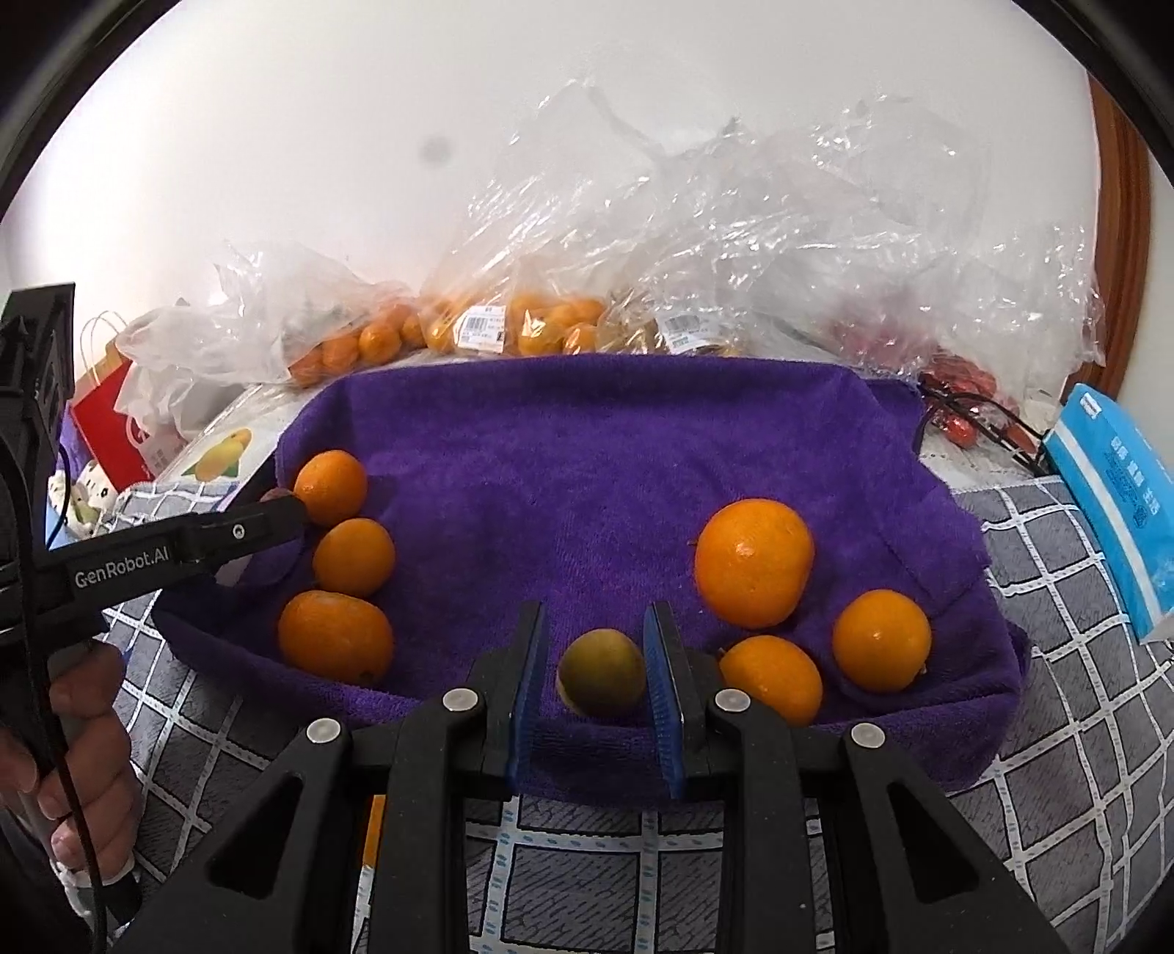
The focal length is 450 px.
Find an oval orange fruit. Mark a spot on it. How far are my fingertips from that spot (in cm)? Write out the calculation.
Where the fingertips would meet: pixel (599, 624), depth ≈ 12.9 cm
Oval orange fruit: pixel (756, 548), depth ≈ 13.0 cm
Forward = object depth − fingertip depth = 13.0 − 12.9 = 0.1 cm
Right of the fingertips ≈ 4.7 cm
Down from the fingertips ≈ -2.2 cm
Distance = √(forward² + right² + down²) = √(0.1² + 4.7² + (-2.2)²) = 5.2 cm
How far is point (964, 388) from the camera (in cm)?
22.6
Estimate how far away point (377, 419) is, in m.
0.26
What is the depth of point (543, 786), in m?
0.10
